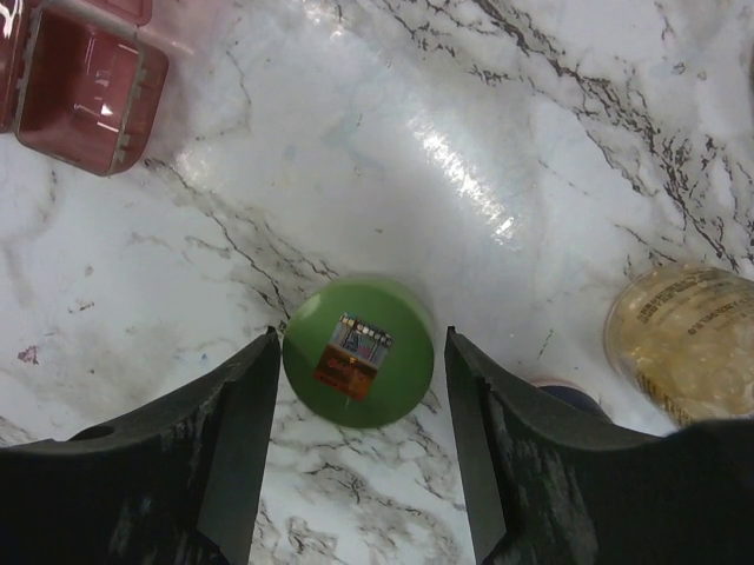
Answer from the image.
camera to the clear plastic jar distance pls around 13.7 cm
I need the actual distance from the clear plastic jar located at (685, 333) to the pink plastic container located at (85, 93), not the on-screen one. around 18.2 cm
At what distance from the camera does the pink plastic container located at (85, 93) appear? around 12.1 cm
